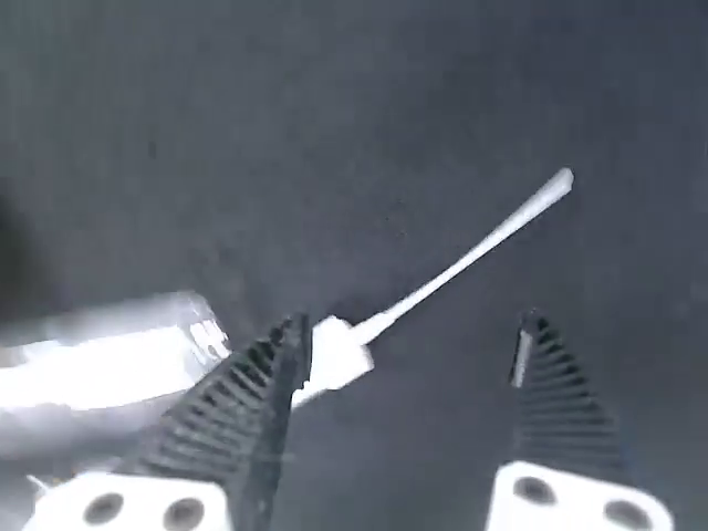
depth reading for the spot at pixel x=277, y=107:
0.19 meters.
the spot at pixel x=615, y=117 or the spot at pixel x=347, y=479 farther away:
The spot at pixel x=347, y=479.
measured depth of the spot at pixel x=87, y=301:
0.21 meters.
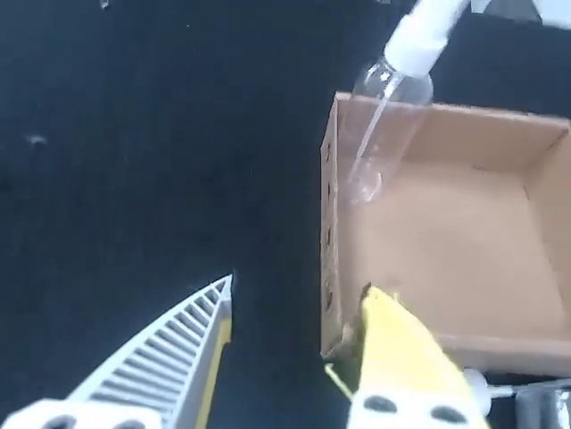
depth reading for the spot at pixel x=549, y=256:
0.27 meters.
the spot at pixel x=122, y=387 or the spot at pixel x=82, y=58 farther away:
The spot at pixel x=82, y=58.
measured depth of the spot at pixel x=303, y=266:
0.25 meters.
